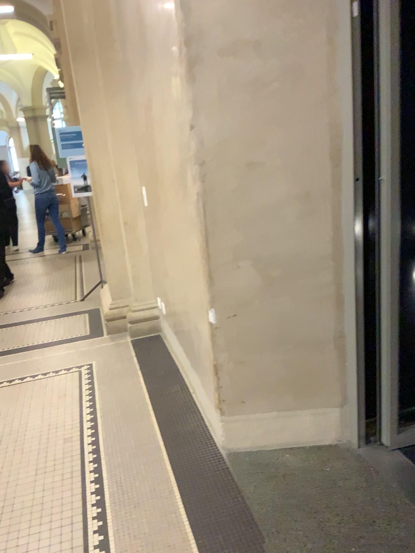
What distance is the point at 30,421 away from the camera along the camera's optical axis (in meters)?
2.76

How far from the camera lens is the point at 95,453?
7.80 ft

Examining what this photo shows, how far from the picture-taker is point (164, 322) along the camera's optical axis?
11.6 ft

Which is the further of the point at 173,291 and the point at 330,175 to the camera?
the point at 173,291

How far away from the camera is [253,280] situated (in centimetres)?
208

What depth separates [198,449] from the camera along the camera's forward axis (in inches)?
91.4

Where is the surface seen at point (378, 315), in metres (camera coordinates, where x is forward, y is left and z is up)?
(2.05, -0.76, -0.18)

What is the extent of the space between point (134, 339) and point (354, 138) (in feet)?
8.36

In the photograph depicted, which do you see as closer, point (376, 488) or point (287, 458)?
point (376, 488)

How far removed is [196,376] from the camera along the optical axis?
2.59 m

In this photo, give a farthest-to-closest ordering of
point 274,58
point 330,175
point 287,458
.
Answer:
point 287,458
point 330,175
point 274,58

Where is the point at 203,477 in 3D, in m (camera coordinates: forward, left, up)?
(2.13, 0.02, -0.94)

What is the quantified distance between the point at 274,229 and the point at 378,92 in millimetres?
669

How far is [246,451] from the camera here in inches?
90.0

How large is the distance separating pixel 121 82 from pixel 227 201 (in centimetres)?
199

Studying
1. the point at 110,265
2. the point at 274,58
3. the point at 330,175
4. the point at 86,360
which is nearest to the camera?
the point at 274,58

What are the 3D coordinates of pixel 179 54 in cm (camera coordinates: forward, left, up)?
(187, 12, 90)

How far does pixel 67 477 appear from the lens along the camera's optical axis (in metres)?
2.22

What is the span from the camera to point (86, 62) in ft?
11.5

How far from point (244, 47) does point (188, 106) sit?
31cm

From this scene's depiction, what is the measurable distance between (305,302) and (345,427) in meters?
0.70

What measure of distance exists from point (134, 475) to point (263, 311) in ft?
3.27

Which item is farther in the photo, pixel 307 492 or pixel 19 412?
pixel 19 412
